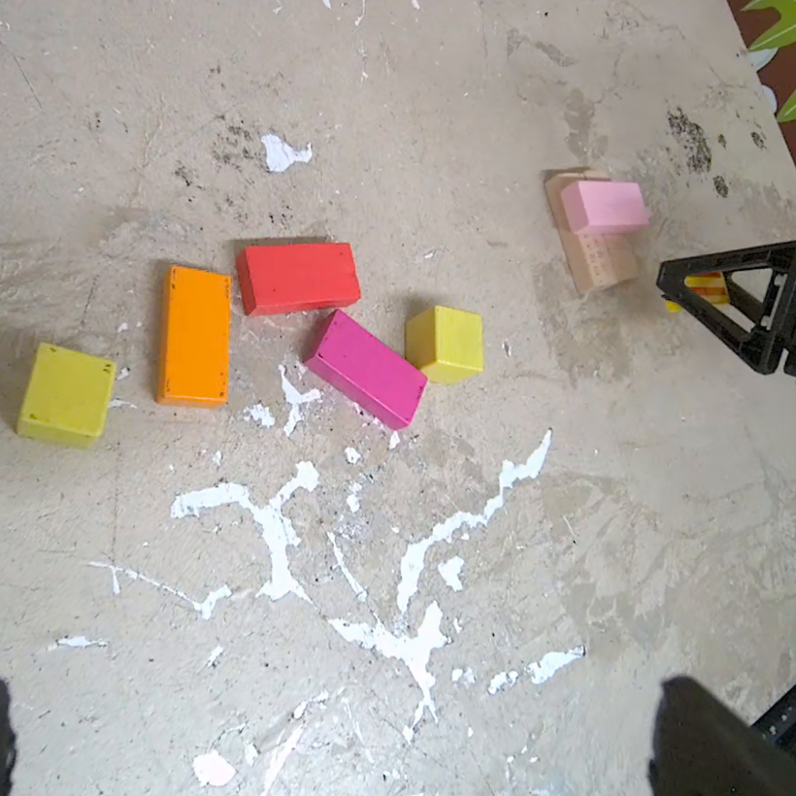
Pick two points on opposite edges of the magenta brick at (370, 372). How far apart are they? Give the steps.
Actual size ≈ 6.0 cm
Edge pixels: (321, 337), (417, 407)
Size in the image = √((417 − 321)² + (407 − 337)²) = 119 px
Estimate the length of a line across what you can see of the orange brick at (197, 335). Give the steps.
Actual size ≈ 5.9 cm
Edge pixels: (191, 406), (204, 271)
Size in the image = √((204 − 191)² + (406 − 271)²) = 136 px
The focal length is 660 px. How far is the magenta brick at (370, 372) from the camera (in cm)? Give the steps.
Depth = focal length × actual size ÷ size in the image = 660 × 6.0 ÷ 119 = 33.3 cm
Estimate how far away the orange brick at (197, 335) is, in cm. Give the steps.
Depth = focal length × actual size ÷ size in the image = 660 × 5.9 ÷ 136 = 28.6 cm
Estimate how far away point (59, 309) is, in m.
0.28
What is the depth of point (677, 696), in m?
0.09
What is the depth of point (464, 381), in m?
0.37
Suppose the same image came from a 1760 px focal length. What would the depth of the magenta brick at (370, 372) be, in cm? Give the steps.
Depth = focal length × actual size ÷ size in the image = 1760 × 6.0 ÷ 119 = 88.7 cm
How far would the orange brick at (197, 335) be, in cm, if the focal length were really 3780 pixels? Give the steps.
Depth = focal length × actual size ÷ size in the image = 3780 × 5.9 ÷ 136 = 164.0 cm
